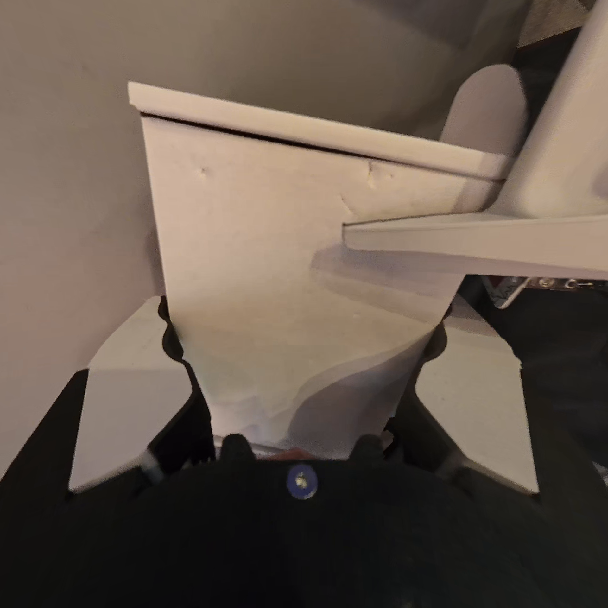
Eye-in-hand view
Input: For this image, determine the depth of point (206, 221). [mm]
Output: 78mm.
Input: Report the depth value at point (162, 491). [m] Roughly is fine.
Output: 0.05m.
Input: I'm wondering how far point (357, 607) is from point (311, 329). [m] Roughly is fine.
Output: 0.07m.
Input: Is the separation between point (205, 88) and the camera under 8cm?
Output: No.
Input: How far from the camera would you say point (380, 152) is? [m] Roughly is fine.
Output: 0.06m.
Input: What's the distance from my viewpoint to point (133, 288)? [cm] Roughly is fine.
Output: 14cm.
